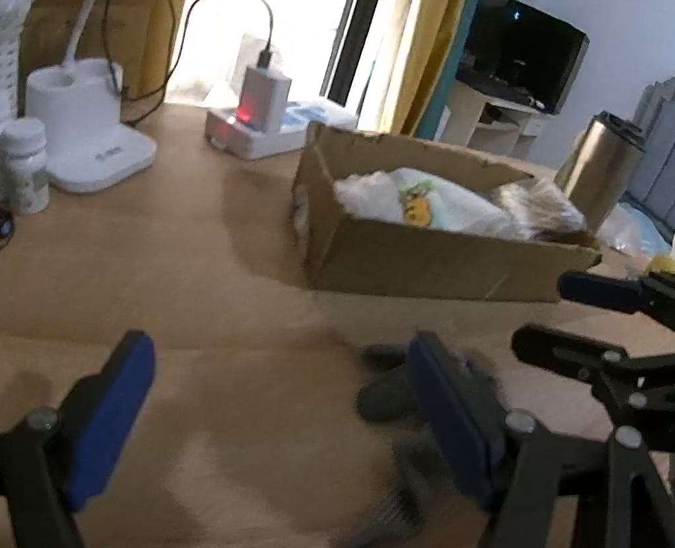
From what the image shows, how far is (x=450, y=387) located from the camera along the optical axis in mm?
95

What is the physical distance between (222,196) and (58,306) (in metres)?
0.164

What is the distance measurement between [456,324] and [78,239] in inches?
10.42

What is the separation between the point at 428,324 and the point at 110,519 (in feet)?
0.734

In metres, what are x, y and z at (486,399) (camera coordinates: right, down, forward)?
(0.036, 0.030, 0.090)

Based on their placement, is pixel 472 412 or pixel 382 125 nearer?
pixel 472 412

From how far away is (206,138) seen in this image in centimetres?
37.6

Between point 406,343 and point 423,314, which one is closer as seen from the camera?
point 406,343

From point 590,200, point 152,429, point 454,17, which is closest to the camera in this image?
point 152,429

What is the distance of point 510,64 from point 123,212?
6.362 feet

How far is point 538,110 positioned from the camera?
152.5 centimetres

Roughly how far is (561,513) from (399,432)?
0.123 m

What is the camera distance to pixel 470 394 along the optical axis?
3.60 inches

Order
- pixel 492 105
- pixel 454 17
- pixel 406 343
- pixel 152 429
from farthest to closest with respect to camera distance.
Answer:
pixel 492 105 → pixel 454 17 → pixel 406 343 → pixel 152 429

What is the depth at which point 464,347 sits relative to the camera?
270 mm

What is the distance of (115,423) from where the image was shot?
8.1 centimetres

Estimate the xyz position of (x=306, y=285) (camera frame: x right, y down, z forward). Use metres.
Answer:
(-0.020, 0.008, 0.267)

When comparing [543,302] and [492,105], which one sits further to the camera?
[492,105]

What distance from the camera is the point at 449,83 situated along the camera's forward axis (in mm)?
1135

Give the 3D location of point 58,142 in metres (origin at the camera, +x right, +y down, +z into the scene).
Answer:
(-0.210, -0.097, 0.244)

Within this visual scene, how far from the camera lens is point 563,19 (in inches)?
61.39

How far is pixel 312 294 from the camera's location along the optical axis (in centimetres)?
26.3

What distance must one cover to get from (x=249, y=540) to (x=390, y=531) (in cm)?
6.0
